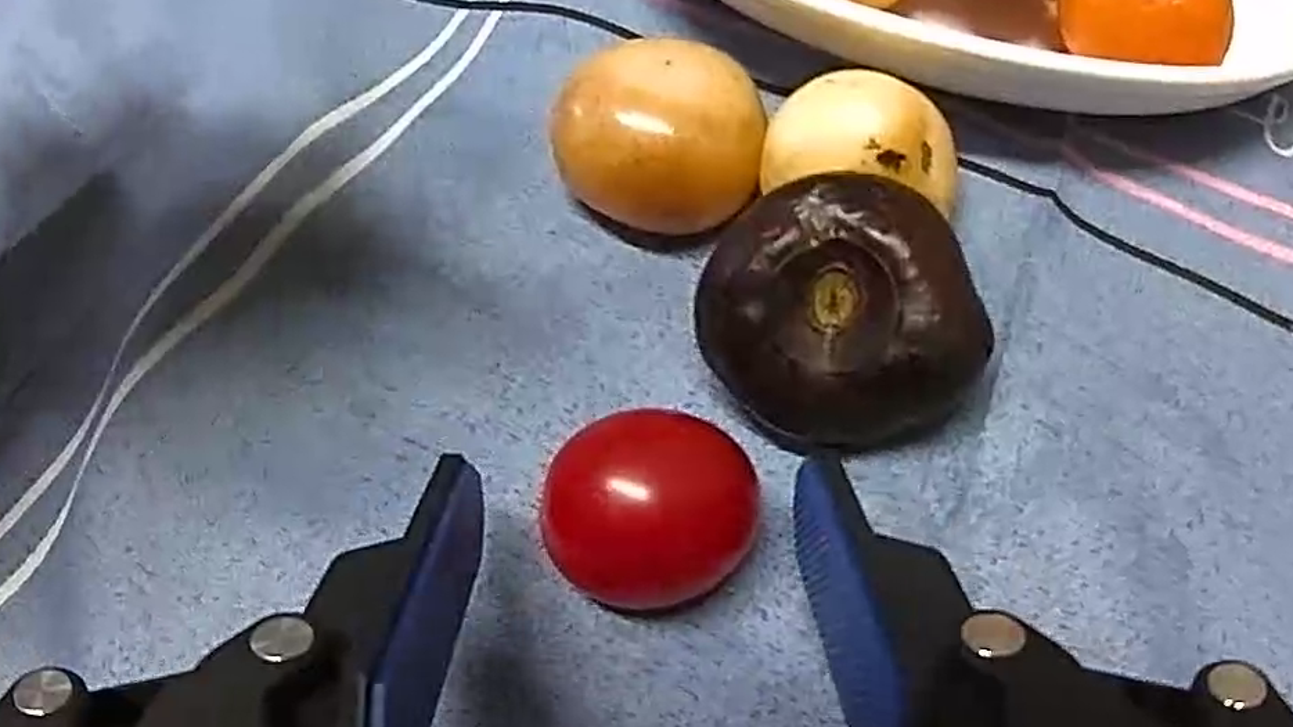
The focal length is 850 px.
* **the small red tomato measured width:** 32 millimeters
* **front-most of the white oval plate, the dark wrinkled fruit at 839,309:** the dark wrinkled fruit
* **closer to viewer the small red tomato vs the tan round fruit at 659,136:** the small red tomato
